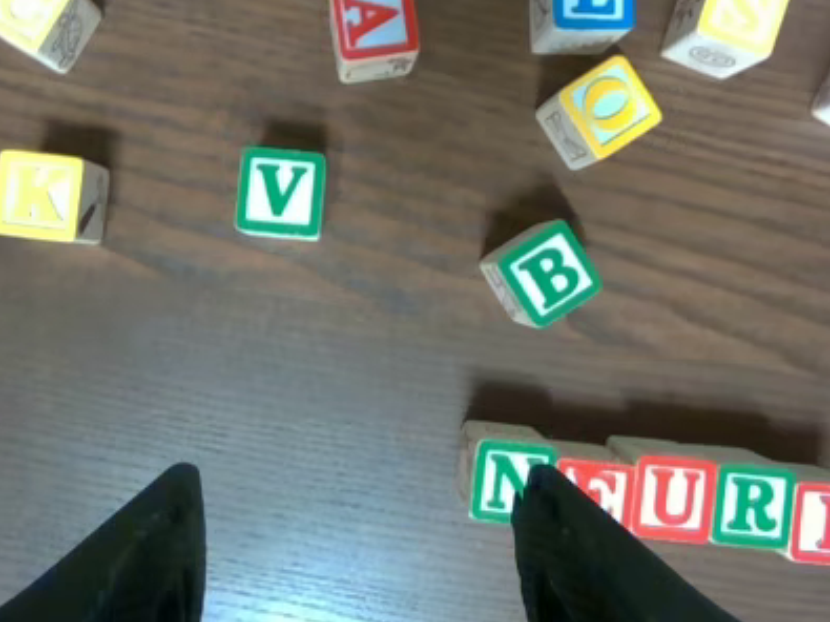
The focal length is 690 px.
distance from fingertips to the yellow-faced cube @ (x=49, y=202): 18.9 centimetres
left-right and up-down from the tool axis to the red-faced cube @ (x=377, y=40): right 0.8 centimetres and up 3.6 centimetres
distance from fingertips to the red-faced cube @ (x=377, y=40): 18.9 centimetres
